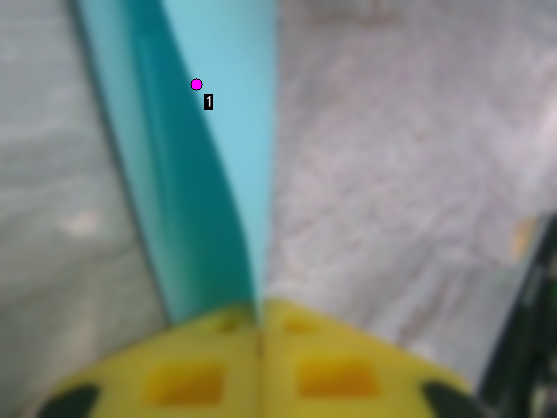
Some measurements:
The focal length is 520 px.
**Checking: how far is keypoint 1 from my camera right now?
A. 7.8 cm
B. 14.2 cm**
A.

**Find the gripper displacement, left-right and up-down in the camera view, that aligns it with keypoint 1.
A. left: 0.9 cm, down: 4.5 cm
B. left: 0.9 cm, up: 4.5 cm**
B.

